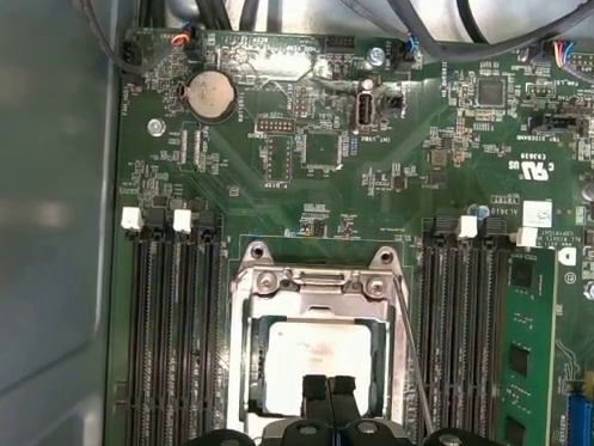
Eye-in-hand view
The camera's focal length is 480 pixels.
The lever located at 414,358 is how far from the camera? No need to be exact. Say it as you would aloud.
Twenty centimetres
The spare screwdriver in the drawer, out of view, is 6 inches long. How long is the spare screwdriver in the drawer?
The spare screwdriver is 6 inches long.
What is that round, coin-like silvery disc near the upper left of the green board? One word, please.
Battery
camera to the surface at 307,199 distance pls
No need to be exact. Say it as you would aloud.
Twenty-one centimetres
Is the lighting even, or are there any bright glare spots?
The scene is brightly lit, with strong glare on the shiny metal in the middle of the board.
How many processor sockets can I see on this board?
Just one
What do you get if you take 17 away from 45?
28
